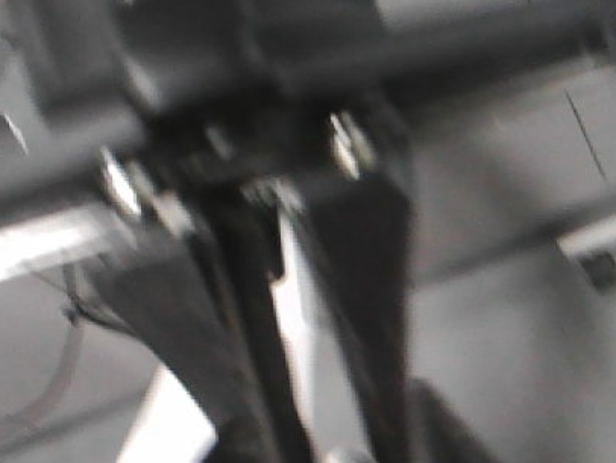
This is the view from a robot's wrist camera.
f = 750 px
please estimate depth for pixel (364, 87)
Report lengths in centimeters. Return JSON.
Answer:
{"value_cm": 13.7}
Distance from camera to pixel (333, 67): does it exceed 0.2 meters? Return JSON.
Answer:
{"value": false}
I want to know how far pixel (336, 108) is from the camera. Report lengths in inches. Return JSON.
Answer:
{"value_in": 5.5}
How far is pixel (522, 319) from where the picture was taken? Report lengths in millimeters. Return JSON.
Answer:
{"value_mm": 1234}
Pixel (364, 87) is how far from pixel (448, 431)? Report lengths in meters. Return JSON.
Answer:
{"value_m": 0.065}
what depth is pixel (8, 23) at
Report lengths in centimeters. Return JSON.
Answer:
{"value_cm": 14.6}
